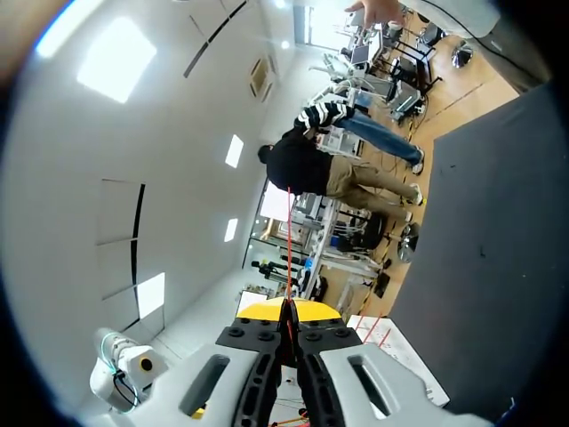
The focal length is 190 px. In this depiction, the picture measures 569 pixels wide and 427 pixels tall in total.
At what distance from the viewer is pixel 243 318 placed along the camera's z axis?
0.243 feet

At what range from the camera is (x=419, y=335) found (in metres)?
0.237

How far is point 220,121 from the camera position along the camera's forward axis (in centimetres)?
251.4

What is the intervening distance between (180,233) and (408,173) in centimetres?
315.5

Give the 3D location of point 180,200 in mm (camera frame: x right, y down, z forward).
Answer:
(-1514, -240, 2283)

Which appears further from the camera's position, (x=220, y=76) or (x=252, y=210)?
(x=252, y=210)

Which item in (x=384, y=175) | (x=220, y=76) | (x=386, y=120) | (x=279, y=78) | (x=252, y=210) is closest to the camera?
(x=384, y=175)

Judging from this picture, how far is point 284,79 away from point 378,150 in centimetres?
316.9

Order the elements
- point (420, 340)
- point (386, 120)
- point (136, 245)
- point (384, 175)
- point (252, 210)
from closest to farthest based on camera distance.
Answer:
1. point (420, 340)
2. point (384, 175)
3. point (136, 245)
4. point (386, 120)
5. point (252, 210)

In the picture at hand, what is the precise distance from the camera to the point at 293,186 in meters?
1.548

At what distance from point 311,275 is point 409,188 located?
1.270 metres

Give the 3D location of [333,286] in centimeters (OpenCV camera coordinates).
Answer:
(85.3, 131.7, 334.7)

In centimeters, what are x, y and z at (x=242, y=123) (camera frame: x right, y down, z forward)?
(-91.4, -184.2, 324.4)

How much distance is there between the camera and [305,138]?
57.75 inches

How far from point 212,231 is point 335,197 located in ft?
9.423

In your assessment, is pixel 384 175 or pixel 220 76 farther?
pixel 220 76

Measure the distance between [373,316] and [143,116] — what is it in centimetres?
297.8

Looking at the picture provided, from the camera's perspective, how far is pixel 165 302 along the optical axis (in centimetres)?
236.1

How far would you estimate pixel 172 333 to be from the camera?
228.8cm

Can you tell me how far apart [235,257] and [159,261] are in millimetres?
3422

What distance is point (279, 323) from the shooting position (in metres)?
0.073

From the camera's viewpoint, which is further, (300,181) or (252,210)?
(252,210)

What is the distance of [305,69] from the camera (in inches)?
150.23
